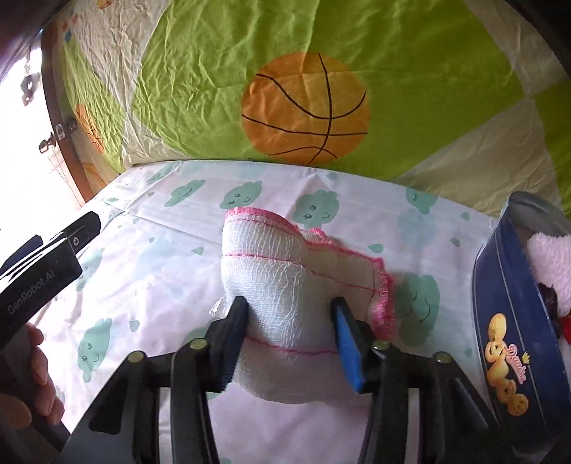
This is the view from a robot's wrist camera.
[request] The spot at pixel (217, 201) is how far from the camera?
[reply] around 24.9 cm
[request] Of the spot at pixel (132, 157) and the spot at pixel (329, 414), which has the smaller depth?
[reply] the spot at pixel (329, 414)
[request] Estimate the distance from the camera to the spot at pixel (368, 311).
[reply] around 12.0 cm
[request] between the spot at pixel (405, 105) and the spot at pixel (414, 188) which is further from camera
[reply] the spot at pixel (414, 188)
